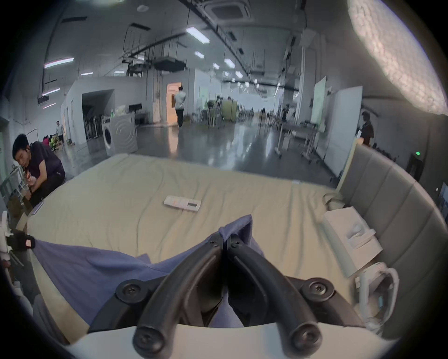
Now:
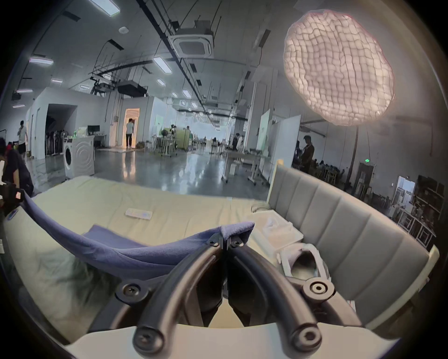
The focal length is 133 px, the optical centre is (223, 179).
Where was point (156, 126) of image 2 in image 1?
[200, 98]
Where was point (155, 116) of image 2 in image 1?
[198, 88]
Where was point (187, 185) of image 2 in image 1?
[235, 158]
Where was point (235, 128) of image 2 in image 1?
[284, 99]
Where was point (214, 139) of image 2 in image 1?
[263, 110]
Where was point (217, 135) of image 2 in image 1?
[265, 106]
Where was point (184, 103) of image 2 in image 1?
[227, 74]
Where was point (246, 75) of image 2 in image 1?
[292, 41]
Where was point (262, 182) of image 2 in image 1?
[317, 161]
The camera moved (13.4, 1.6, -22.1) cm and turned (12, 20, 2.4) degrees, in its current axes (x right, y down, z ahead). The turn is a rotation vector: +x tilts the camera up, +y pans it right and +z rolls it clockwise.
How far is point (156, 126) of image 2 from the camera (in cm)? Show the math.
In image 1: (200, 98)
Lens distortion: too large to triangulate
Depth: about 622.5 cm
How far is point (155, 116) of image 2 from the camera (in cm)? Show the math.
In image 1: (198, 88)
Lens distortion: too large to triangulate
Depth: about 598.8 cm
